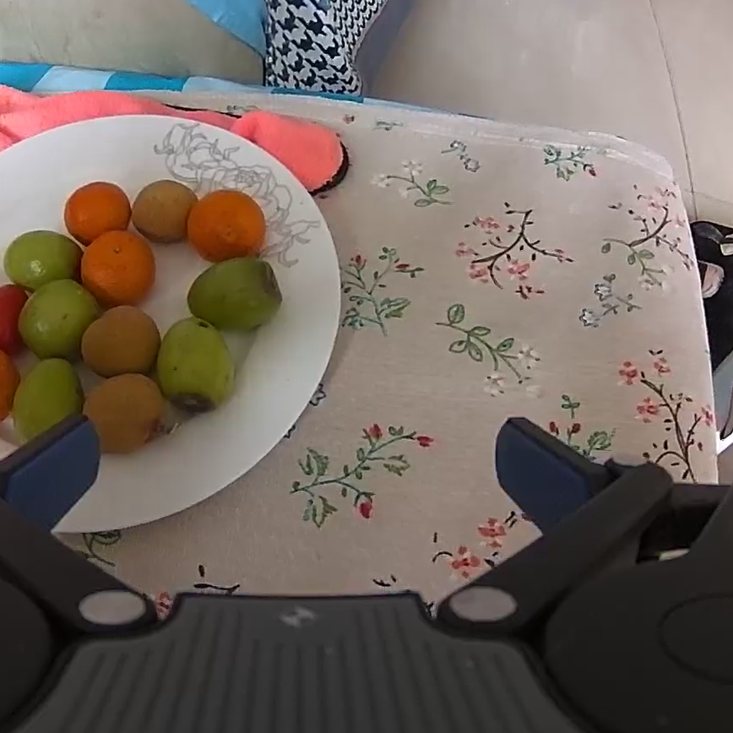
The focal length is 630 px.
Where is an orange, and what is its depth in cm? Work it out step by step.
Position in the image: (227, 227)
Edge pixels: (187, 232), (264, 216)
Span in pixels = √((264 − 187)² + (232 − 216)²) = 79 px
Real span ≈ 3.2 cm
Depth = focal length × real span / span in pixels = 630 × 3.2 / 79 = 25.5 cm
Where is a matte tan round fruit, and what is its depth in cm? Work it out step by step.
Position in the image: (119, 341)
Edge pixels: (81, 345), (160, 336)
Span in pixels = √((160 − 81)² + (345 − 336)²) = 80 px
Real span ≈ 2.9 cm
Depth = focal length × real span / span in pixels = 630 × 2.9 / 80 = 22.8 cm
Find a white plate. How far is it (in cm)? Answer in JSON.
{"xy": [16, 192], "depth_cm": 28.4}
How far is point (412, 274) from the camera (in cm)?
27.4
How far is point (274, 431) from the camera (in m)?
0.214
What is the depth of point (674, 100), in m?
0.921
